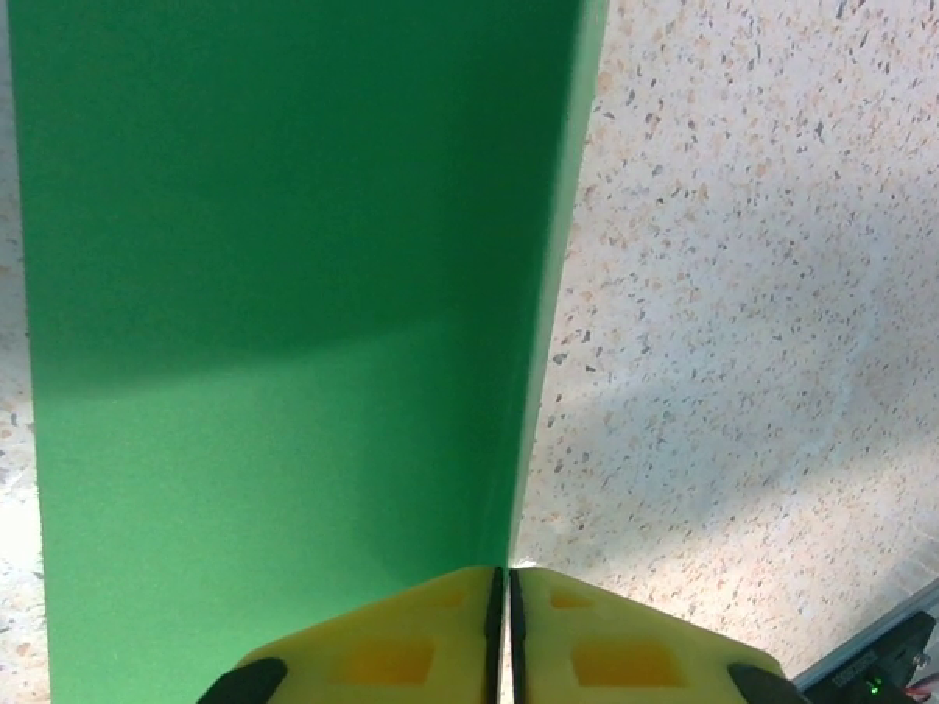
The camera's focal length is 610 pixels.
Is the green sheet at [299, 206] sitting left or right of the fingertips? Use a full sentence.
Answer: For alignment with the green sheet at [299, 206], the direction of travel is left.
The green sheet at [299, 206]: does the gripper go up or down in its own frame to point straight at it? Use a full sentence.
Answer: In the gripper frame, the vertical direction toward the green sheet at [299, 206] is up.
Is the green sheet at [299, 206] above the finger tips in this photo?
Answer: Yes.
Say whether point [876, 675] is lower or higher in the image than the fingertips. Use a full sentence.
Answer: Point [876, 675] is lower in the image.
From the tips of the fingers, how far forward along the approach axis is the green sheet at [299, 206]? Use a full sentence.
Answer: In the pointing direction, the distance still to close between the jaws and the green sheet at [299, 206] is 1.8 inches.
